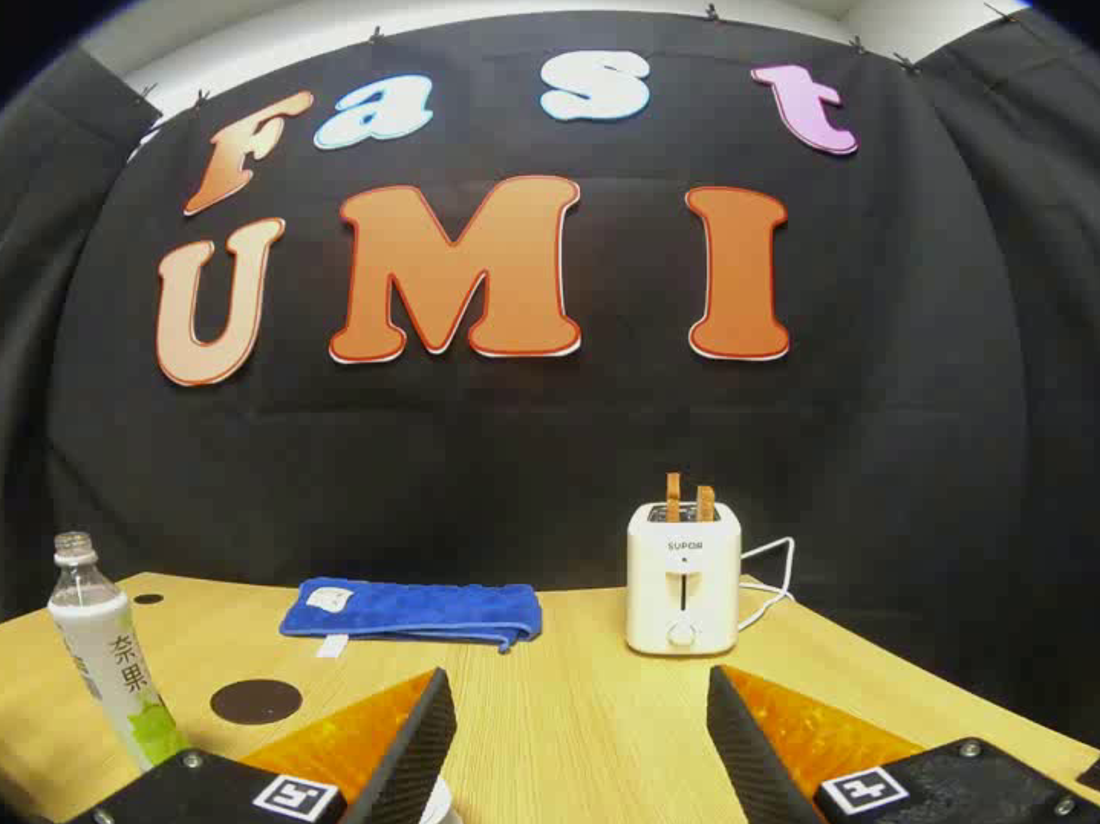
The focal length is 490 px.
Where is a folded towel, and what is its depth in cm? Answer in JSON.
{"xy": [412, 612], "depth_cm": 60.7}
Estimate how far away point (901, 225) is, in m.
0.671
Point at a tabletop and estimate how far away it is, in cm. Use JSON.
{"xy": [568, 755], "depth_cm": 33.3}
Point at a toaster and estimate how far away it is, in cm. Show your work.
Location: (683, 578)
Opposite edges: (627, 563), (741, 566)
Span in pixels = √((741 - 627)² + (566 - 563)²) = 114 px
Real span ≈ 12.4 cm
Depth = focal length · real span / span in pixels = 490 · 12.4 / 114 = 53.3 cm
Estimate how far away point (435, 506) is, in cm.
72.2
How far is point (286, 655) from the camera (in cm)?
49.1
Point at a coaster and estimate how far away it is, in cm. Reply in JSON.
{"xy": [256, 700], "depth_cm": 36.9}
